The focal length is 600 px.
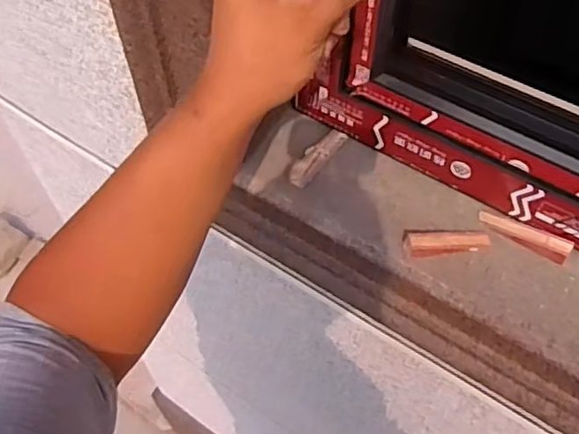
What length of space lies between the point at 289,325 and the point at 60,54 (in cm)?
57.0

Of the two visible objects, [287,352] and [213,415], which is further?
[213,415]

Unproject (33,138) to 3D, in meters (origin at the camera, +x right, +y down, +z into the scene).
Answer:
(-0.497, -0.152, 1.157)

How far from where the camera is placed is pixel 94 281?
0.391 metres

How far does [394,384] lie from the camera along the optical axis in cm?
97.6

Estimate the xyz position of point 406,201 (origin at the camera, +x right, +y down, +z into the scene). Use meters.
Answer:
(0.130, -0.017, 0.676)

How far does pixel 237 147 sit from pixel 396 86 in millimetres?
260

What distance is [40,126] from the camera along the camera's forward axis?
1.077 metres

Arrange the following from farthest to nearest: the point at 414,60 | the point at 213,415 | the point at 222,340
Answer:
the point at 213,415, the point at 222,340, the point at 414,60

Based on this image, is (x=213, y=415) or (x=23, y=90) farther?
(x=213, y=415)

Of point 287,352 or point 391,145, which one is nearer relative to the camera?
point 391,145

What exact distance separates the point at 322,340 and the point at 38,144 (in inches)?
26.86

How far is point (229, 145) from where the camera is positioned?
0.405 metres

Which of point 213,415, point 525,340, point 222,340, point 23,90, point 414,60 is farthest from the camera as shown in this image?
point 213,415

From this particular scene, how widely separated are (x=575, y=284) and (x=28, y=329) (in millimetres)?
512

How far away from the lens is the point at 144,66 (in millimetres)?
612

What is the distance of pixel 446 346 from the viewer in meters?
0.677

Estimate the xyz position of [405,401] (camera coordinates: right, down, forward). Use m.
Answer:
(0.193, 0.308, 1.010)

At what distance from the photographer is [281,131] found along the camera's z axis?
2.387 feet

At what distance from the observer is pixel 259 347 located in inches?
50.32

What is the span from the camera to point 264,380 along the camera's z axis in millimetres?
1482

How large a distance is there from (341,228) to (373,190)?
66mm

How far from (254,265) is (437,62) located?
46.1 centimetres
